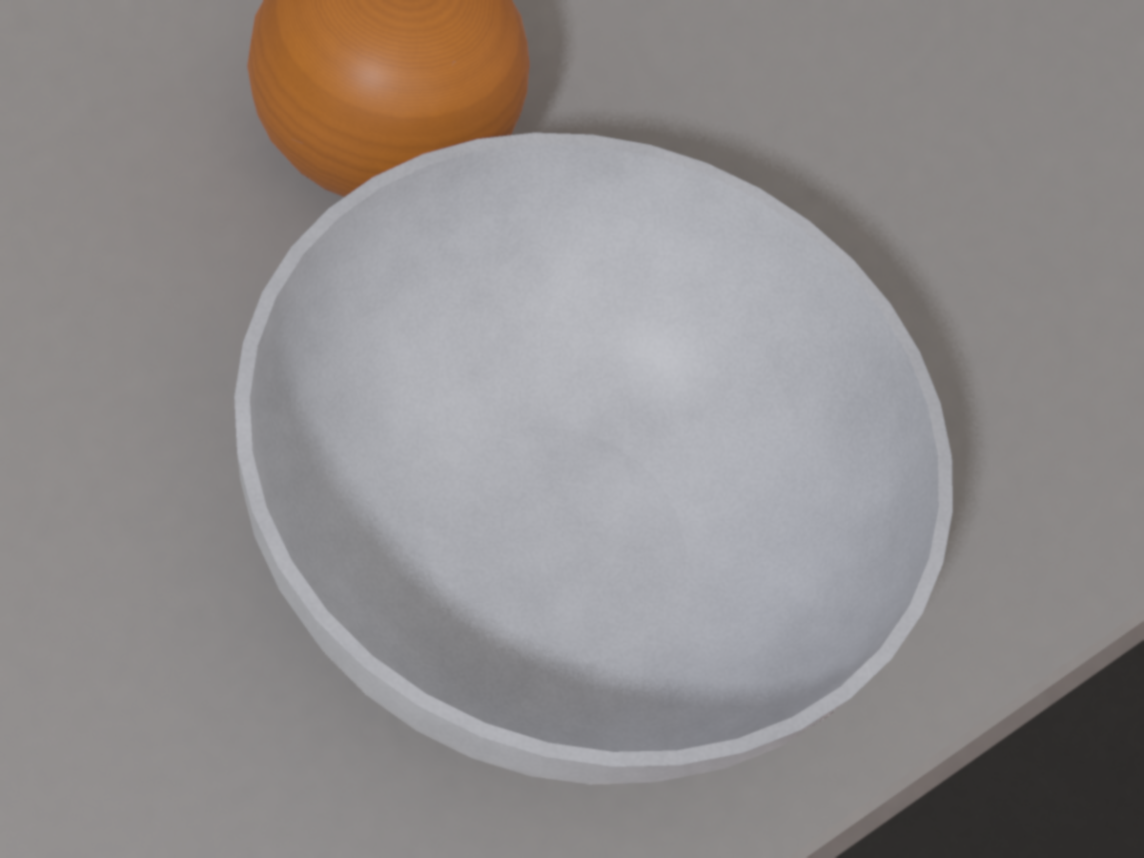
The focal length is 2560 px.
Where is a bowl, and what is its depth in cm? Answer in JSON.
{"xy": [590, 458], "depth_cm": 58.5}
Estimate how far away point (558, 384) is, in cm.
59.1
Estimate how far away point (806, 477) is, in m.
0.577
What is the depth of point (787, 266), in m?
0.575
